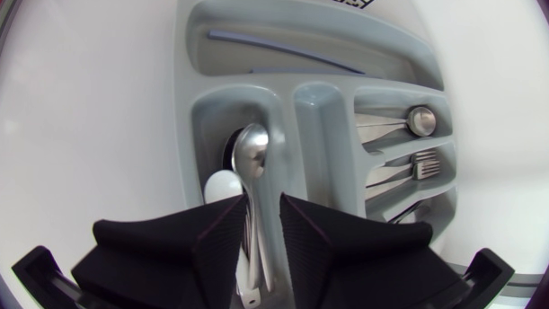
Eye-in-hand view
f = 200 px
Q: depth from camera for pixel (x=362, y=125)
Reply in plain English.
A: From where the picture was taken, pixel (x=362, y=125) is about 20.2 cm away.
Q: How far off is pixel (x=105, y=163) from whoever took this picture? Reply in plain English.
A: From the lens, pixel (x=105, y=163) is about 11.5 cm away.
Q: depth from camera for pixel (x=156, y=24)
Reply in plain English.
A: Looking through the camera, pixel (x=156, y=24) is about 13.1 cm away.
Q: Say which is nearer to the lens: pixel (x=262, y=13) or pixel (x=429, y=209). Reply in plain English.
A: Between pixel (x=262, y=13) and pixel (x=429, y=209), the one that comes first in depth is pixel (x=262, y=13).
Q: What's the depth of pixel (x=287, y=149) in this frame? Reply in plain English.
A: Seen from the camera, pixel (x=287, y=149) lies at a depth of 12.9 cm.
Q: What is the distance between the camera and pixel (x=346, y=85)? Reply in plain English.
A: The z-distance from the camera to pixel (x=346, y=85) is 14.3 cm.
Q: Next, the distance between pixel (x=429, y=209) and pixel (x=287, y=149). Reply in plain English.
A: The Euclidean distance from pixel (x=429, y=209) to pixel (x=287, y=149) measures 29.3 cm.
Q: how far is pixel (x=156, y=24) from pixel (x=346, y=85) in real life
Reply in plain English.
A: The straight-line distance between pixel (x=346, y=85) and pixel (x=156, y=24) is 17.0 cm.
